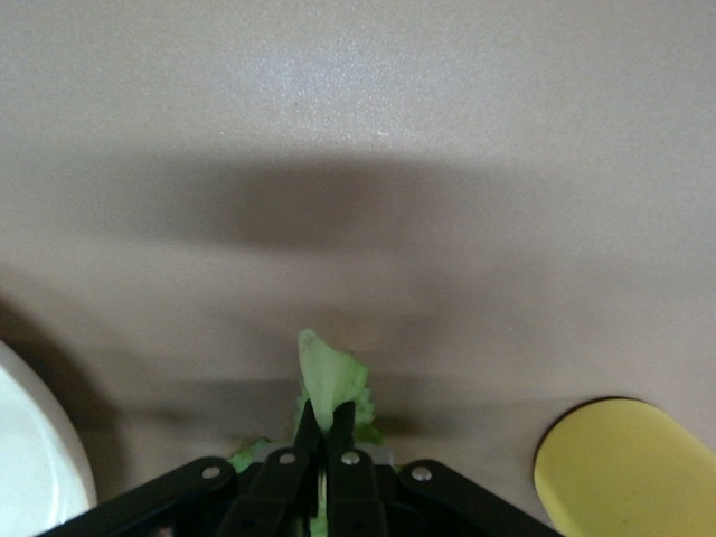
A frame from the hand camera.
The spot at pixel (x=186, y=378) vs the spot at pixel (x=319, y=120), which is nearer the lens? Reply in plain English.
Looking at the spot at pixel (x=186, y=378) and the spot at pixel (x=319, y=120), what sits nearer the lens is the spot at pixel (x=319, y=120).
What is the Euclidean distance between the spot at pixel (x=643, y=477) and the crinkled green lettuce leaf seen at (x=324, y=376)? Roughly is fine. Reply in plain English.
The direct distance between the spot at pixel (x=643, y=477) and the crinkled green lettuce leaf seen at (x=324, y=376) works out to 11 centimetres.
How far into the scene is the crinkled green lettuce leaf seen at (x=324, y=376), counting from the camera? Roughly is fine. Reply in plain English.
The depth of the crinkled green lettuce leaf seen at (x=324, y=376) is 15 centimetres.
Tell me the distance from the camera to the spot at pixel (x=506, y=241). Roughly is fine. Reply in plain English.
As far as I can tell, the spot at pixel (x=506, y=241) is 16 centimetres from the camera.
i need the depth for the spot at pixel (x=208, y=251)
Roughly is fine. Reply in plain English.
The camera sees the spot at pixel (x=208, y=251) at a depth of 15 centimetres.
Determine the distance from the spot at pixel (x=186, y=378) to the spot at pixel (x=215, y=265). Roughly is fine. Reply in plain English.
The Euclidean distance from the spot at pixel (x=186, y=378) to the spot at pixel (x=215, y=265) measures 5 centimetres.
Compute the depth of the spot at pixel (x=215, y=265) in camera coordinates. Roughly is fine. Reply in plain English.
As far as I can tell, the spot at pixel (x=215, y=265) is 16 centimetres from the camera.
